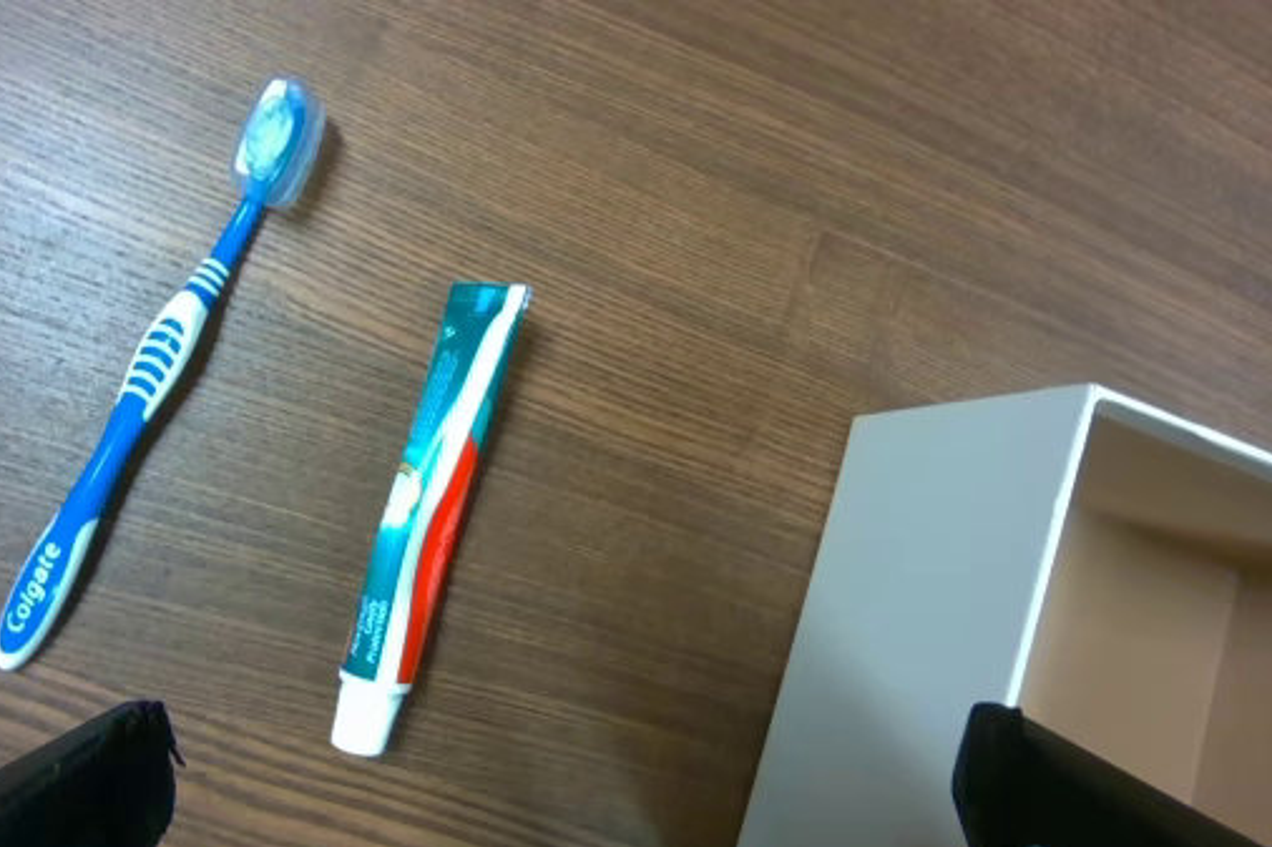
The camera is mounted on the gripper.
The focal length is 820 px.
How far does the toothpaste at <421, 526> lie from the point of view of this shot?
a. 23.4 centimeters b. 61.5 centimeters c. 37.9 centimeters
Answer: a
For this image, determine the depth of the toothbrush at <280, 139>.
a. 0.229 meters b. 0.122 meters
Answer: a
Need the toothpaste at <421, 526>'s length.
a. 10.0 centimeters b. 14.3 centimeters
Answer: b
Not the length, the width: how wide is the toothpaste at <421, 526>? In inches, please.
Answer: 0.9 inches
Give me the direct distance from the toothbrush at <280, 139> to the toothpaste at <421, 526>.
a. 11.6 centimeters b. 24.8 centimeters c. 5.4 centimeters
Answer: a
